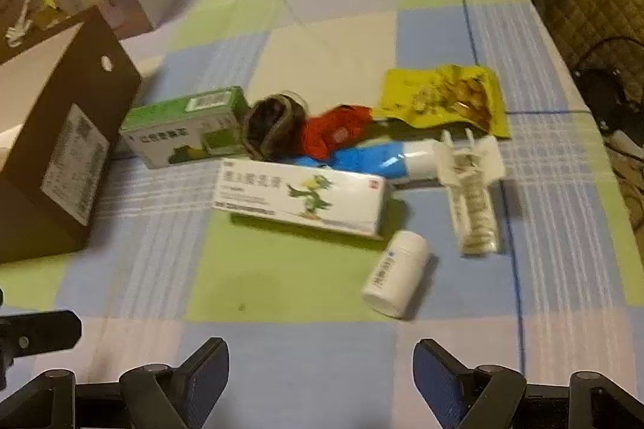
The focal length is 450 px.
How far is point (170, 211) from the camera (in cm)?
35.6
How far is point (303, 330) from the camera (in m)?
0.270
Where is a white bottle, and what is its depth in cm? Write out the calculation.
Position in the image: (396, 273)
Edges: (378, 312), (417, 234)
Span in the image = sqrt((417 - 378)**2 + (312 - 234)**2) = 87 px
True span ~ 5.0 cm
Distance = focal length * true span / span in the image = 450 * 5.0 / 87 = 25.9 cm
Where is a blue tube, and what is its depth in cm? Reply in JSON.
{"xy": [375, 159], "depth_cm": 30.3}
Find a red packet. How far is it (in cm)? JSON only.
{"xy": [336, 130], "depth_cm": 32.7}
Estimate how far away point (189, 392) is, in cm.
9.5
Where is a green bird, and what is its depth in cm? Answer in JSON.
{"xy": [309, 196], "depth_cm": 28.6}
